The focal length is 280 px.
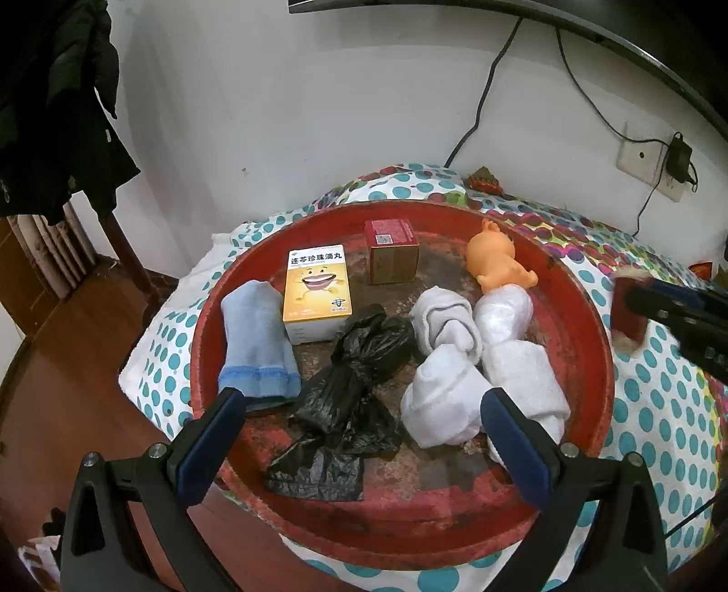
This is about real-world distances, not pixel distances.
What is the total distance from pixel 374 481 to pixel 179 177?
0.876 metres

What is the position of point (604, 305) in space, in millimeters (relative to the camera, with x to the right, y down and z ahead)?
(271, -4, 228)

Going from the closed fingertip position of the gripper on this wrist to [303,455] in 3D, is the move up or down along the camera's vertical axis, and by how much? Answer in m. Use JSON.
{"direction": "down", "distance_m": 0.050}

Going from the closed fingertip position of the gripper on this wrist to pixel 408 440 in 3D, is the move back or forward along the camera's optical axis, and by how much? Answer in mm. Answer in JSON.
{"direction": "forward", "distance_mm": 32}

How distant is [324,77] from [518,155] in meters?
0.346

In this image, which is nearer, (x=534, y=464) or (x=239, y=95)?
(x=534, y=464)

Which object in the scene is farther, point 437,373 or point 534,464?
point 437,373

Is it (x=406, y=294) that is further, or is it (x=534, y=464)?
(x=406, y=294)

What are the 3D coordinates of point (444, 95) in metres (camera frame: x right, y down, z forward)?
(0.125, -0.325, 0.323)

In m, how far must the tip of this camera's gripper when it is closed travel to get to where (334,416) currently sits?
0.031

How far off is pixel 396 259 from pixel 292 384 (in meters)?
0.133

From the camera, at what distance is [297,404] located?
0.492ft

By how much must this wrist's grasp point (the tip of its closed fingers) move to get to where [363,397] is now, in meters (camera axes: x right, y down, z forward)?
(0.001, 0.017, 0.027)

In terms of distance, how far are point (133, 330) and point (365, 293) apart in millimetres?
1331

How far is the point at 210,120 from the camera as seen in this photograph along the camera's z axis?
18.32 inches

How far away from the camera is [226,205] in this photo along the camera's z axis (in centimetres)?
65.0

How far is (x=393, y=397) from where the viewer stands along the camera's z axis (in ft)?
0.603

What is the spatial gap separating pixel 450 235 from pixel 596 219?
0.326m

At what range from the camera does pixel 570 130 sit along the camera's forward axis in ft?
0.896

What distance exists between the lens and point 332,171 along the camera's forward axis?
1.615 ft

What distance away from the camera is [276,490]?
0.133 metres

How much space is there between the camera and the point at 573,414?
155 millimetres

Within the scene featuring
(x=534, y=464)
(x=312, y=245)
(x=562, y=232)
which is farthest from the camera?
(x=562, y=232)

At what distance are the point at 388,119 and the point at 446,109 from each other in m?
0.096

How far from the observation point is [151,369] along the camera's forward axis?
1.119ft

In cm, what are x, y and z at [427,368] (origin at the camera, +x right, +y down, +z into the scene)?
(3.3, 3.0, 13.8)

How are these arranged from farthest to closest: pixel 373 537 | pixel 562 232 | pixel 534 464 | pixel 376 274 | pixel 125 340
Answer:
1. pixel 125 340
2. pixel 562 232
3. pixel 376 274
4. pixel 373 537
5. pixel 534 464
